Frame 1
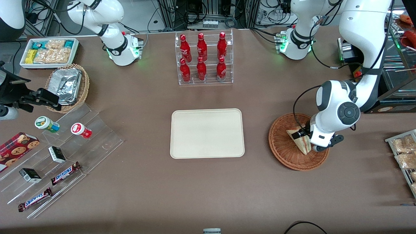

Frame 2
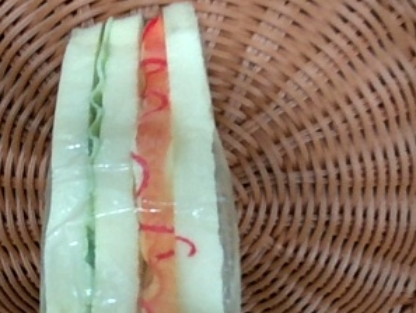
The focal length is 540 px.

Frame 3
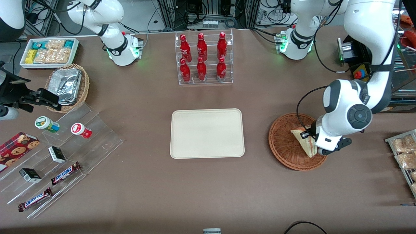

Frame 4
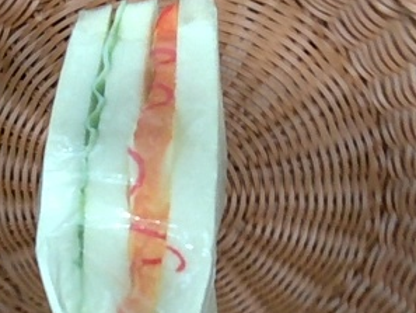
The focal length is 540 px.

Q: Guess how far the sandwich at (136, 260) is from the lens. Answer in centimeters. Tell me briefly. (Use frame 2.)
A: Around 14 centimetres.
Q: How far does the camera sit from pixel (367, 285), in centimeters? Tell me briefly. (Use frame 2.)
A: 23 centimetres from the camera.
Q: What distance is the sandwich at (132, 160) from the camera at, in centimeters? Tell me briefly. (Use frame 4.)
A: About 14 centimetres.
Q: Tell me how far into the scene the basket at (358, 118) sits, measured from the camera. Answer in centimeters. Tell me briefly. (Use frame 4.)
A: Maybe 28 centimetres.
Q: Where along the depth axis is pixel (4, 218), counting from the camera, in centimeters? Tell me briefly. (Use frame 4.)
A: Roughly 29 centimetres.
